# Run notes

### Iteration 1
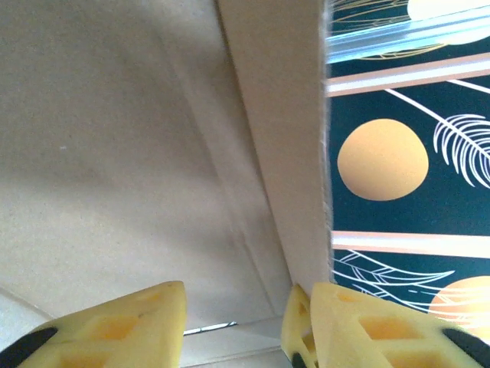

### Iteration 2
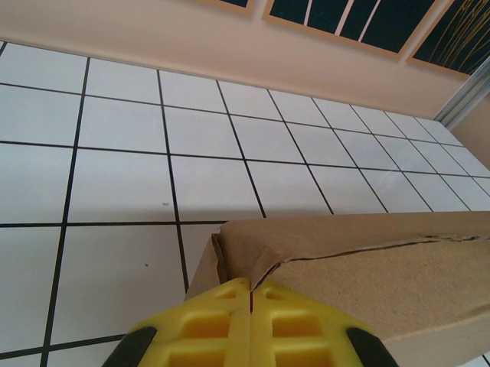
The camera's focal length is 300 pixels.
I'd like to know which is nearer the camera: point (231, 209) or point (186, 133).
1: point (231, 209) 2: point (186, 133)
1
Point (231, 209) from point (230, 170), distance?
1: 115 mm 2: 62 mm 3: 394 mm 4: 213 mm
2
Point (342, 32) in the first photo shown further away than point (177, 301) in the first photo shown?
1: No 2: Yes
2
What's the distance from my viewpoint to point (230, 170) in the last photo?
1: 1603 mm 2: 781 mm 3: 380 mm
3
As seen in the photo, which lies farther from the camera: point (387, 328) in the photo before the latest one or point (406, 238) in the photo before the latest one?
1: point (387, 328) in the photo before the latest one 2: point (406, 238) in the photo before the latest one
2
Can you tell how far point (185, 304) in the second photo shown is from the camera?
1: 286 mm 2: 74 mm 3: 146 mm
2
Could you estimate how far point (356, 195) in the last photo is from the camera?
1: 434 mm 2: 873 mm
1
